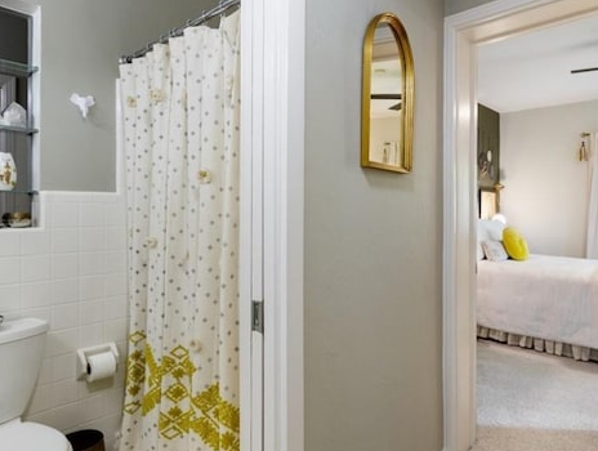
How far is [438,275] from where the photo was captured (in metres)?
2.00

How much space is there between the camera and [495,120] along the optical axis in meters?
5.93

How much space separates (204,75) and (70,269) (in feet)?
3.48

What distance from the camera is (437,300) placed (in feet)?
6.55

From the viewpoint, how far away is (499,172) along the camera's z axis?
6.10 m

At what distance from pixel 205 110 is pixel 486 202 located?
5.08 meters

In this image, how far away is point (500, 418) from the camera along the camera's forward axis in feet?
8.41

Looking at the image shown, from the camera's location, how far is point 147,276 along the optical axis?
75.2 inches

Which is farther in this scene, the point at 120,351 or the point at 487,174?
the point at 487,174

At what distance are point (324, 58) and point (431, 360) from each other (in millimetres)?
1431

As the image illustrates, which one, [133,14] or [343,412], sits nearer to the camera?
[343,412]

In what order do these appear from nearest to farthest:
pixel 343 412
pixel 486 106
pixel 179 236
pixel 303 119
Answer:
1. pixel 303 119
2. pixel 343 412
3. pixel 179 236
4. pixel 486 106

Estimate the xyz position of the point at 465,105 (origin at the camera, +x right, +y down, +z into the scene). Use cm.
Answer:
(85, -62, 208)

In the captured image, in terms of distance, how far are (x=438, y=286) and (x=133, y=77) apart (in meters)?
1.76

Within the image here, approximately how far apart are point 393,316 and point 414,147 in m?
0.69

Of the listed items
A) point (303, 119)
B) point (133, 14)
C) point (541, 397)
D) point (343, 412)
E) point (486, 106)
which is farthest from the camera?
point (486, 106)

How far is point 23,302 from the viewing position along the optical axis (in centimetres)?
172

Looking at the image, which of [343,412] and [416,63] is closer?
[343,412]

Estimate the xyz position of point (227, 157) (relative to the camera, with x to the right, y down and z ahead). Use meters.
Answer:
(-0.25, -0.24, 1.45)

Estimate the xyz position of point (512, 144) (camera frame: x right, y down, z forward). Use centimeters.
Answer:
(310, -118, 600)

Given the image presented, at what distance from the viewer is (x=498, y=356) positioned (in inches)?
141

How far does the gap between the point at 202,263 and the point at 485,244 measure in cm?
355

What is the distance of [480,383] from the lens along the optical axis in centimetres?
304
